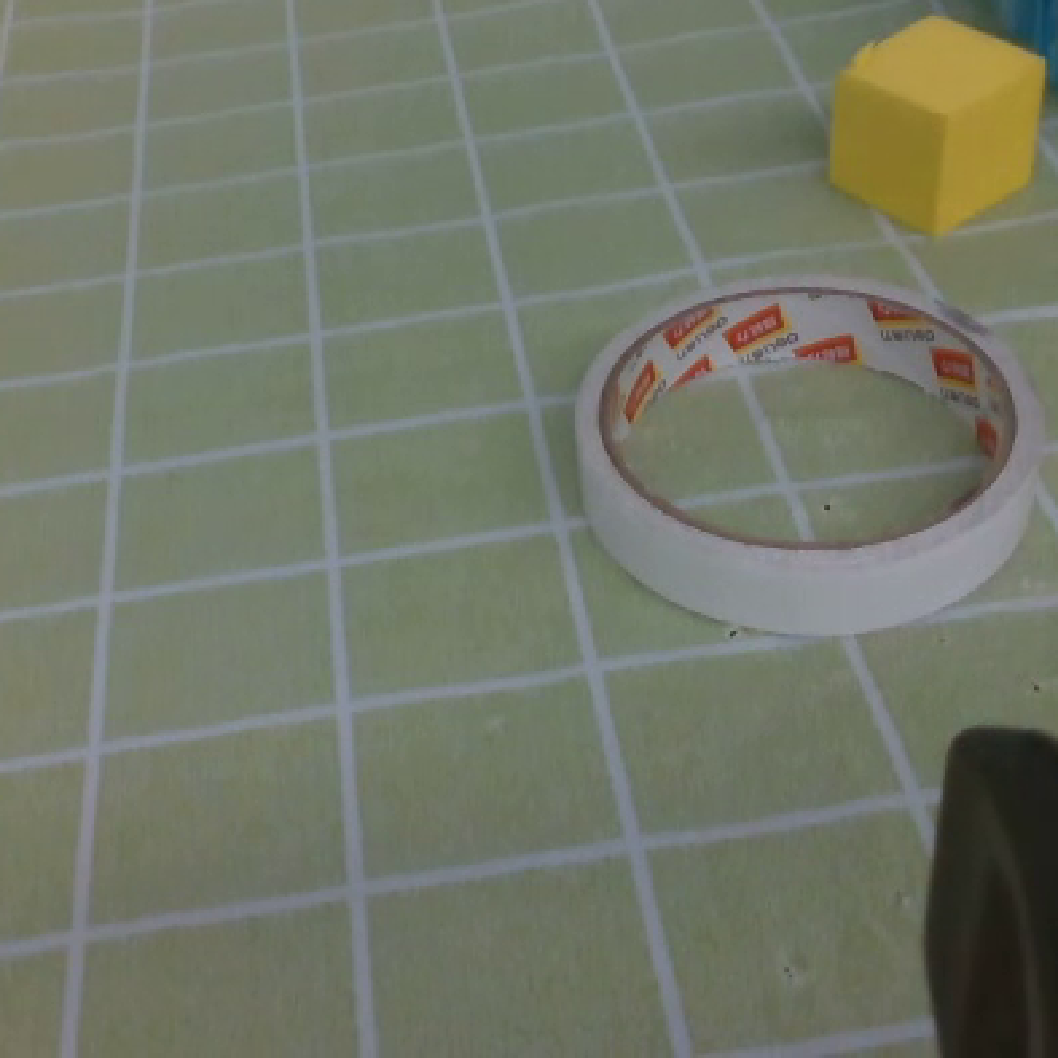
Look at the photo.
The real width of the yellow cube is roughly 2.1 inches.
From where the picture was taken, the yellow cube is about 15.8 inches away.
